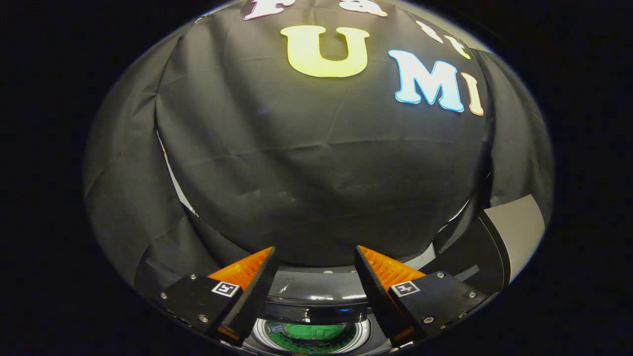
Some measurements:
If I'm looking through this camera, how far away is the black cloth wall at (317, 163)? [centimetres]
55.9 centimetres

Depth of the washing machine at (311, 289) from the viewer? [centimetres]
25.0 centimetres

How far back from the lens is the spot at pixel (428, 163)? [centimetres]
59.4 centimetres

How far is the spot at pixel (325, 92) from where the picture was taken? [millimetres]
448 millimetres

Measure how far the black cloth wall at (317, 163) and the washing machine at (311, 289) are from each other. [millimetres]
440 millimetres

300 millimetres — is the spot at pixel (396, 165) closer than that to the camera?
No

